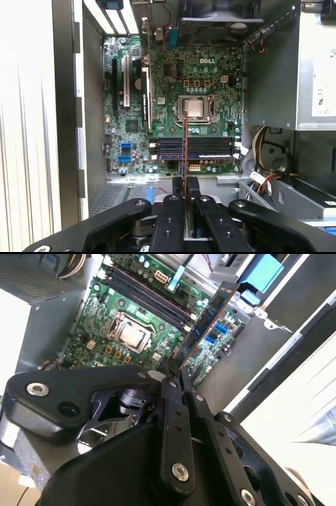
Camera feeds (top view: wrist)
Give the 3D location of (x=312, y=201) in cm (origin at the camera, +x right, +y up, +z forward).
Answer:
(18.6, -9.4, 26.5)

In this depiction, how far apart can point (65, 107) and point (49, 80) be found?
204 mm

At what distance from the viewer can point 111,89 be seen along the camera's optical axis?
36.5cm

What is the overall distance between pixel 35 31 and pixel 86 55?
156 mm

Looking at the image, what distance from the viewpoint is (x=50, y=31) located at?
1.194ft

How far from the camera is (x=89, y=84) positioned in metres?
0.302

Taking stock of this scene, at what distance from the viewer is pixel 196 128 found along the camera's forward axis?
376 mm

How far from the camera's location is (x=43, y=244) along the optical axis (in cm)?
7.7

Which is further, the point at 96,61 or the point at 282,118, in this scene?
the point at 96,61

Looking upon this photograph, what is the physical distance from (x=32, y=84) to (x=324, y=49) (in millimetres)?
445

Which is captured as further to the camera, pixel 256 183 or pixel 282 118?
pixel 256 183

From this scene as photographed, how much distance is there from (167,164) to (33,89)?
11.06 inches

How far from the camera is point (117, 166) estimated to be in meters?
0.376

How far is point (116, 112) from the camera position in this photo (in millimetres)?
367

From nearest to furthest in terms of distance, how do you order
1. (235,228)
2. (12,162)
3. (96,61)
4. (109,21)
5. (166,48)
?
1. (235,228)
2. (109,21)
3. (96,61)
4. (166,48)
5. (12,162)

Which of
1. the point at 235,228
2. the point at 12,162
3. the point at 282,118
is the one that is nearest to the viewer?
the point at 235,228

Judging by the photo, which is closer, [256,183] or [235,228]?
[235,228]

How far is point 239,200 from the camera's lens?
0.118 metres

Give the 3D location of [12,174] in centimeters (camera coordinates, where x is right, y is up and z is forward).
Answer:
(-29.8, -8.9, 39.3)

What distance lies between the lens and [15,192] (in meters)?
0.394

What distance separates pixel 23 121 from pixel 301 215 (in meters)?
0.480

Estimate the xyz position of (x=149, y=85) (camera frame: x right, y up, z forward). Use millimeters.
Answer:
(-27, 61, 299)

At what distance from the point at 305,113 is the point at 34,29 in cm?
44.3
